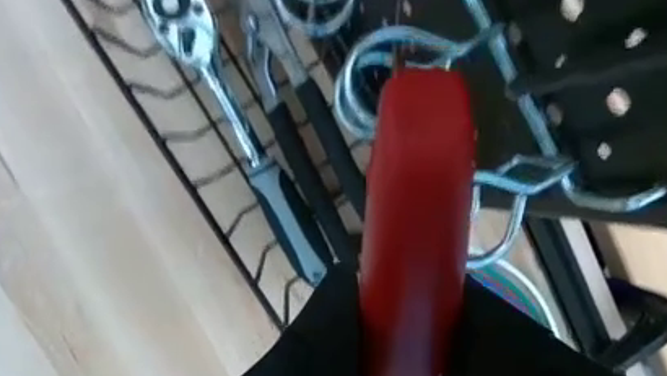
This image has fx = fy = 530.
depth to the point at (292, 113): 0.314 metres
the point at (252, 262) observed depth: 0.347 metres
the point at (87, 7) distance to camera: 0.324 metres
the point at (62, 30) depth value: 0.322 metres
